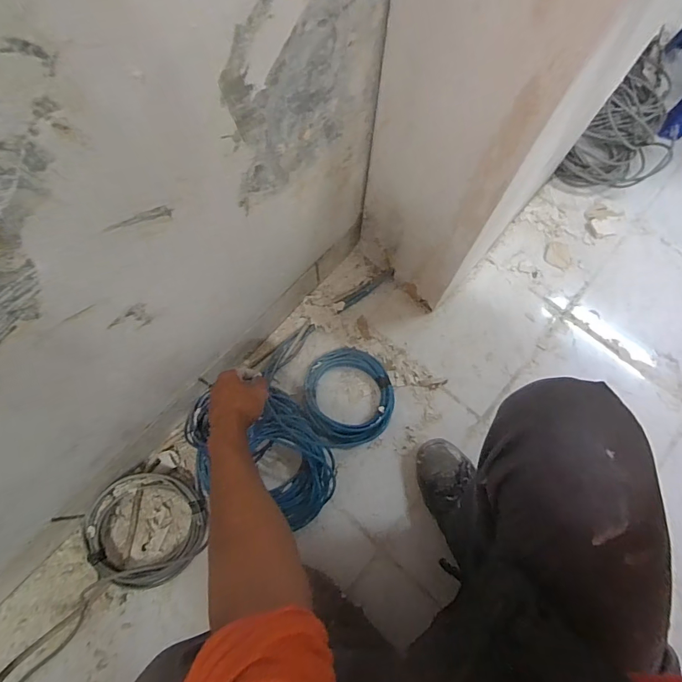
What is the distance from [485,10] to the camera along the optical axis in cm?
36.7

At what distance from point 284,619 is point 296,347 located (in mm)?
545

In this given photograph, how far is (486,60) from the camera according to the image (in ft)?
1.304

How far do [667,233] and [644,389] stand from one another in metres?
0.382

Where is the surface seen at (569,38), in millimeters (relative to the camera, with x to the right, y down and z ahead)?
(191, -252, 337)

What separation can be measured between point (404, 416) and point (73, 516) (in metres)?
0.578

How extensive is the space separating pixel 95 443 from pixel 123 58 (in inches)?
19.05

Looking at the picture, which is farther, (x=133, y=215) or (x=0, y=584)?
(x=0, y=584)

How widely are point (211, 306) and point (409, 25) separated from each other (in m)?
0.404

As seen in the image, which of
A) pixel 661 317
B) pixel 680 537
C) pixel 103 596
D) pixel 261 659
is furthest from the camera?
pixel 661 317

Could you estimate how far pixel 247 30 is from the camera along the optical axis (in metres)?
0.326

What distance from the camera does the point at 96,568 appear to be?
0.642m

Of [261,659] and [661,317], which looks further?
[661,317]

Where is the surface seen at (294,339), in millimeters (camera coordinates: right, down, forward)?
(-92, -3, 798)

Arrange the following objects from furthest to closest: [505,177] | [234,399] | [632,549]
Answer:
[234,399] → [505,177] → [632,549]

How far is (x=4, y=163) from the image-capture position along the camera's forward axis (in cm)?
25.2

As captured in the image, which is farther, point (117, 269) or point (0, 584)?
point (0, 584)

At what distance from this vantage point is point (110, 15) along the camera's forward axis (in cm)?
24.3

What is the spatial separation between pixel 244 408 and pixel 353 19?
1.511 ft

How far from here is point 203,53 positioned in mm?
308

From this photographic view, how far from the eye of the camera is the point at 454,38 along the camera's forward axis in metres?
0.405

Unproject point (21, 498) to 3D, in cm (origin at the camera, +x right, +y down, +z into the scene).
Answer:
(-39.6, 19.5, 50.0)

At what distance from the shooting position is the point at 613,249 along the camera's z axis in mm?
904
